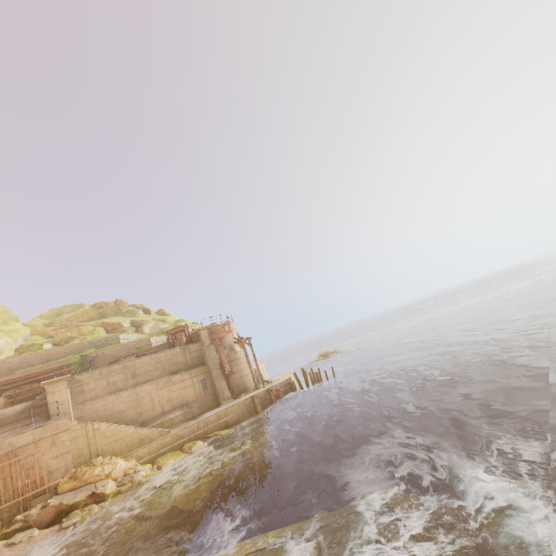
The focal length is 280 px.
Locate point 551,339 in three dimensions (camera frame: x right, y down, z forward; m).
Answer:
(18.29, 4.10, 18.61)

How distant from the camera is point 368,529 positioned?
669cm

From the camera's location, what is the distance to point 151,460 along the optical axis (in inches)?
702

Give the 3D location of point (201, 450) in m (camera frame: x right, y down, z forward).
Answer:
(-5.23, 11.85, 19.11)

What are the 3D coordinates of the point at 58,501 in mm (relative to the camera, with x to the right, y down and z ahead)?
(-11195, 11417, 14188)

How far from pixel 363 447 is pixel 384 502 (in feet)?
18.9

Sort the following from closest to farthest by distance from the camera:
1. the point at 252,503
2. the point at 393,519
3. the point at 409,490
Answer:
the point at 393,519, the point at 409,490, the point at 252,503

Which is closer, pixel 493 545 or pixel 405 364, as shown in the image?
pixel 493 545

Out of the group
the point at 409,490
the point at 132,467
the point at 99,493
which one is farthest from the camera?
the point at 132,467

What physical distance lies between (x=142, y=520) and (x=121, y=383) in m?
11.0

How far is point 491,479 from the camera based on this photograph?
8.02 metres

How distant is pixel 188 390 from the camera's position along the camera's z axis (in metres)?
23.5

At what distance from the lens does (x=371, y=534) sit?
651 centimetres

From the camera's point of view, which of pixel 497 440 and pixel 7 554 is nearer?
pixel 497 440

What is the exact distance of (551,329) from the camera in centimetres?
2083

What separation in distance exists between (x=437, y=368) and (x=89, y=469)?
2375 centimetres

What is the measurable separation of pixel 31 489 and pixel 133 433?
5016 mm

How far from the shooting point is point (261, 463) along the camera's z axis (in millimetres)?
14117

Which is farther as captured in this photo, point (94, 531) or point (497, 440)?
point (94, 531)

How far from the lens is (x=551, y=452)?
8.23 m

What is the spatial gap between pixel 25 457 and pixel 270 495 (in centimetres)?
1351

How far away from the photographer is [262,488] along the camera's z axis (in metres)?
12.0

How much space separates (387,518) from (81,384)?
20791 millimetres
